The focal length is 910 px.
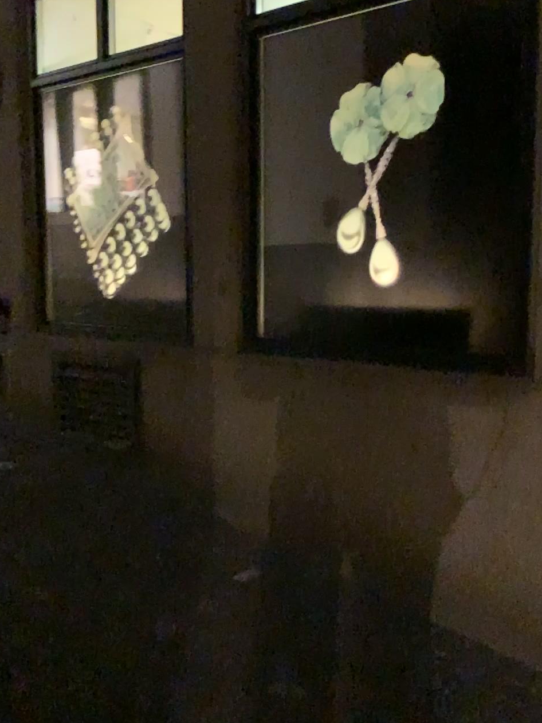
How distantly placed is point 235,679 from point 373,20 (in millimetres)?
2132

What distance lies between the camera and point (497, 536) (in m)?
2.62

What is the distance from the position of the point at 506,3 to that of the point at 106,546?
7.17 ft

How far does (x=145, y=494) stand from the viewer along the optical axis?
3.73 meters

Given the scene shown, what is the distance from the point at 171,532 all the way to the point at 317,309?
39.0 inches

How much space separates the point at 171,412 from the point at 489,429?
4.77 feet

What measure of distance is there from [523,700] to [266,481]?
3.96 ft

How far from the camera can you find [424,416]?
2781 mm

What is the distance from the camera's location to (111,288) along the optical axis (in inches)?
161

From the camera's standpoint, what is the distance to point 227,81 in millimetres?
3358

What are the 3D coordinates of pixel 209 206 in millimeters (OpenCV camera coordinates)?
(-232, -591, 3467)

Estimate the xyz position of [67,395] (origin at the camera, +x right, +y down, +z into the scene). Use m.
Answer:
(-0.93, 0.16, 4.21)

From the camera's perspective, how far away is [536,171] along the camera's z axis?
2.49 meters

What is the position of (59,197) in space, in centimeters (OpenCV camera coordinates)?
(-101, -79, 439)

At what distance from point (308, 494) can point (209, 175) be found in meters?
1.26

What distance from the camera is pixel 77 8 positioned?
4067mm

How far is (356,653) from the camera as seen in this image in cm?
260

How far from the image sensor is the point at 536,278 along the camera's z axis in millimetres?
2504
